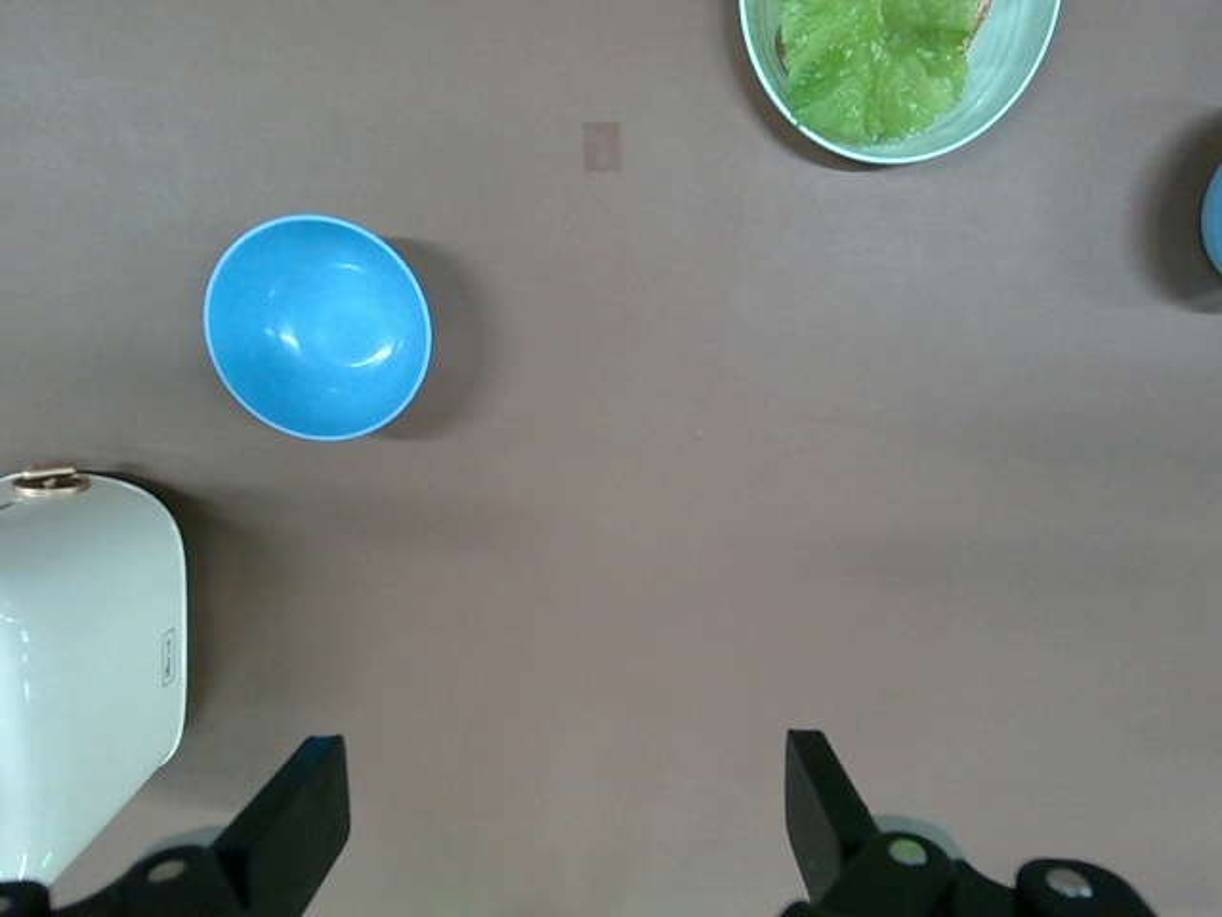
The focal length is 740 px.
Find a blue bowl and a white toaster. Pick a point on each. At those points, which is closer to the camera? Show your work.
Blue bowl: pixel (316, 314), depth ≈ 49.1 cm
White toaster: pixel (90, 549), depth ≈ 43.4 cm
Comparison: 43.4 < 49.1
Closer to the camera: white toaster
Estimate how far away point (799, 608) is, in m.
0.56
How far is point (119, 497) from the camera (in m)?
0.49
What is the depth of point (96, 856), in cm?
59.3
